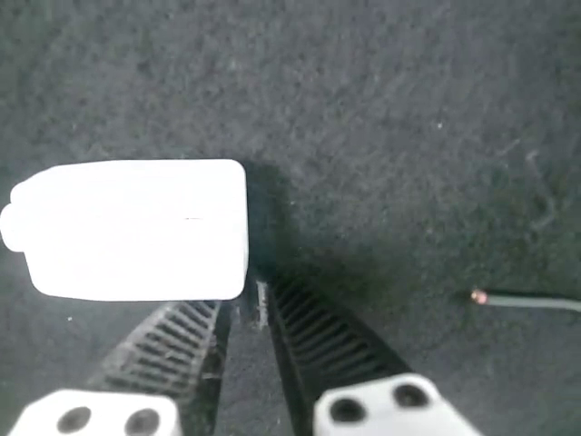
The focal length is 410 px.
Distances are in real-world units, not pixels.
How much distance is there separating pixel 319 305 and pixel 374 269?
0.02m

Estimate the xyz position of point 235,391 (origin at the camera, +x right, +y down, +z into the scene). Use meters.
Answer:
(-0.016, 0.057, 0.132)

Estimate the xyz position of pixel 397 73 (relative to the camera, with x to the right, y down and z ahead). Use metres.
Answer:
(0.025, -0.032, 0.094)

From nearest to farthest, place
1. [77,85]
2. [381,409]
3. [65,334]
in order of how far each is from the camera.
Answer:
1. [381,409]
2. [77,85]
3. [65,334]

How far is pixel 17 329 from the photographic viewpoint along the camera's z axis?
4.79 inches

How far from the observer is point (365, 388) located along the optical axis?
0.08 metres

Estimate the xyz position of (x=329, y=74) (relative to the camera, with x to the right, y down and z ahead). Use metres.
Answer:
(0.010, -0.031, 0.094)

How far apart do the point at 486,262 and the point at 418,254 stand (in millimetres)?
19

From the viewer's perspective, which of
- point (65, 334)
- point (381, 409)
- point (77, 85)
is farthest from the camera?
point (65, 334)

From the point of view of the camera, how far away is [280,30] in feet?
0.29

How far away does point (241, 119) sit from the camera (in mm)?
98

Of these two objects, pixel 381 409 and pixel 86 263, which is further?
pixel 86 263

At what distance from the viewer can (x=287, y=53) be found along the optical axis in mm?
92

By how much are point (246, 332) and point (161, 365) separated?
0.132 feet

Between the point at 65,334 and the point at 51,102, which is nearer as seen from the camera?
the point at 51,102

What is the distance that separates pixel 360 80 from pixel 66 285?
3.35 inches

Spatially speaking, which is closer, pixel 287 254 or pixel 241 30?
pixel 241 30

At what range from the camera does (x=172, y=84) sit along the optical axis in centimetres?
9.4

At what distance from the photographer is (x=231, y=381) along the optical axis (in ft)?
0.43

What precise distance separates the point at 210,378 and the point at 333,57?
0.249ft

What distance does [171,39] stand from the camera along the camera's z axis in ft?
0.30

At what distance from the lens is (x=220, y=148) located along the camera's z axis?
10.0cm
